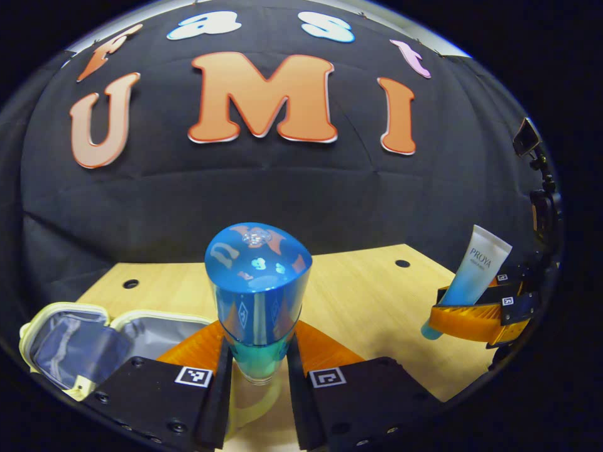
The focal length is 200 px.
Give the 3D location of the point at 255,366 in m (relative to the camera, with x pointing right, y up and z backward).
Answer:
(-0.023, -0.102, -0.096)

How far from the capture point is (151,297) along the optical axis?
387 mm

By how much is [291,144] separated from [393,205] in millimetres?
428

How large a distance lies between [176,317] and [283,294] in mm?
333

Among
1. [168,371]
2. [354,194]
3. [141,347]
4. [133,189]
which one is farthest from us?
[354,194]

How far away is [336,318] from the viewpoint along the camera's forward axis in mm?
397

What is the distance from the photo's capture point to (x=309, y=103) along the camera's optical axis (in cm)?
44.6

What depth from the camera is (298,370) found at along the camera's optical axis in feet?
0.244

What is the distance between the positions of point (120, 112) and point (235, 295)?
617 mm

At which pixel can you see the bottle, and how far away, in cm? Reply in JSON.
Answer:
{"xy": [257, 295], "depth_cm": 6.2}

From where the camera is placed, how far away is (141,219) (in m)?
0.452

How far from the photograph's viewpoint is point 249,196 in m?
0.521

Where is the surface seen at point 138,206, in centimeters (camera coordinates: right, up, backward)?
(-45.9, 6.9, -43.3)

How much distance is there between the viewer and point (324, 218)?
61.6 cm

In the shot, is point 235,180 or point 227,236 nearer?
point 227,236

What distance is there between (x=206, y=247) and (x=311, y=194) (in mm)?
364

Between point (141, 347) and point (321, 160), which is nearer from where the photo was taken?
point (141, 347)

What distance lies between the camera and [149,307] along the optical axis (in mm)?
349
